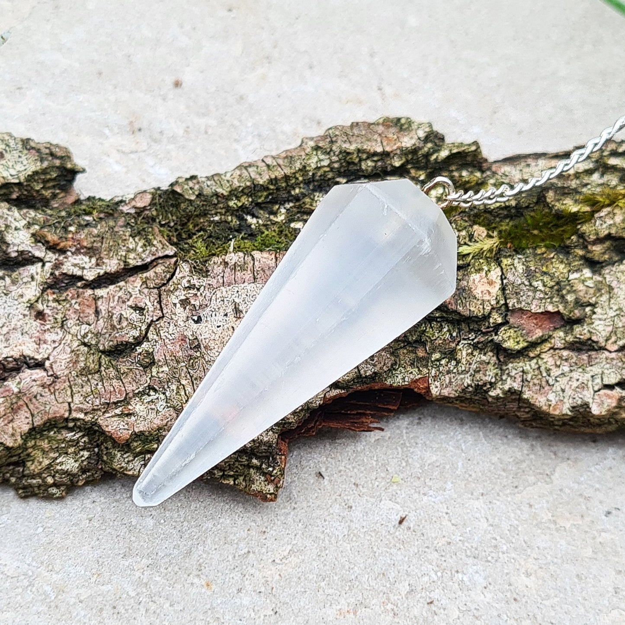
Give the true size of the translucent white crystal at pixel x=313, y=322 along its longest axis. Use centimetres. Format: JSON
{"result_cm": 4.4}
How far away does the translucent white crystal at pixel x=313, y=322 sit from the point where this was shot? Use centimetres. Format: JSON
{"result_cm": 10.3}
